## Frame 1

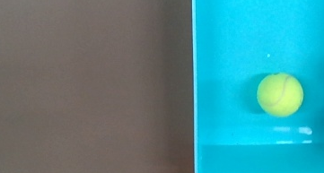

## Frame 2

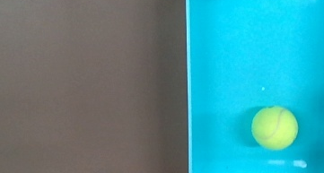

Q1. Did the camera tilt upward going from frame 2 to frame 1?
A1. No.

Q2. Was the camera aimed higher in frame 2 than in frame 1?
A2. Yes.

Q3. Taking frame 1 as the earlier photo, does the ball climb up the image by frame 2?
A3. No.

